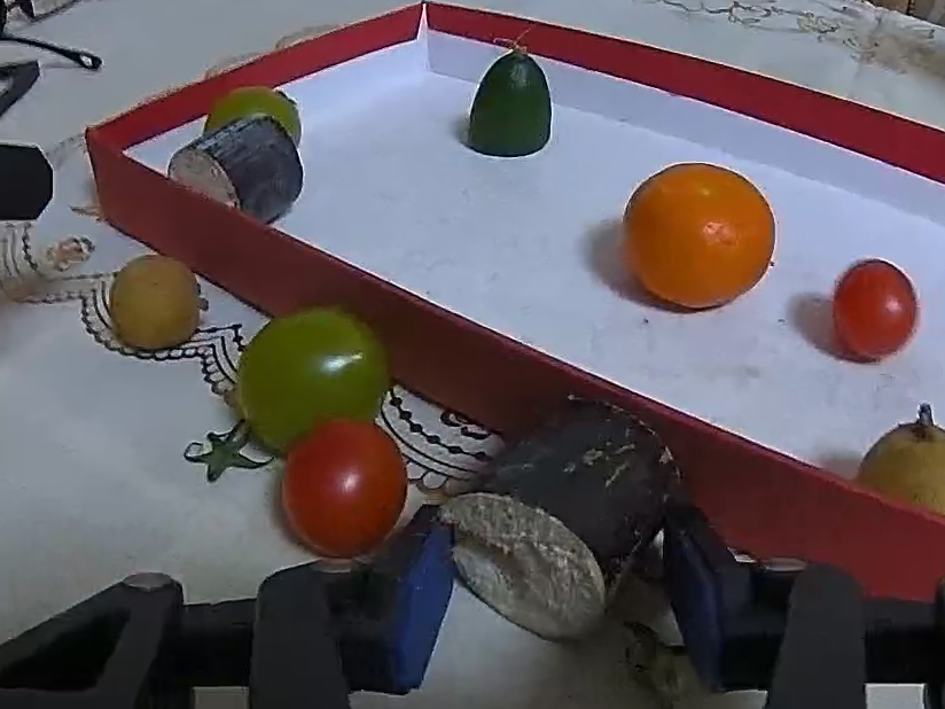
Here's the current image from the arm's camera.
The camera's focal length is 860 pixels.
Question: As a shutter curtain closes across the frame starting from the right, which is hidden last, the dark log-like stub located at (580, 509) or the yellow-brown fruit located at (153, 300)?
Answer: the yellow-brown fruit

Question: If we want the small pear-like fruit located at (921, 469) and the yellow-brown fruit located at (153, 300) less likely to touch, which way should the small pear-like fruit located at (921, 469) be nudged sideways in the picture, right or left?
Answer: right

Question: If this were one lens of a stereo pair, which would show the larger disparity between left and right images: the dark green fruit located at (508, 108) or the dark log-like stub located at (580, 509)?
Answer: the dark log-like stub

Question: Which way should the camera pan to bring the green tomato located at (313, 374) to the middle of the frame: left or right?
Answer: left

Question: Suppose a detector swapped the horizontal pixel positions of the dark green fruit located at (508, 108) and the cherry tomato located at (873, 309), with x growing rightward. Would the x-value it gives the cherry tomato located at (873, 309) be too small or too large?
Answer: too small

Question: Drag the cherry tomato located at (873, 309) horizontally toward the nearest side edge of the frame. Which of its sides is at the front, right or left?
Answer: right

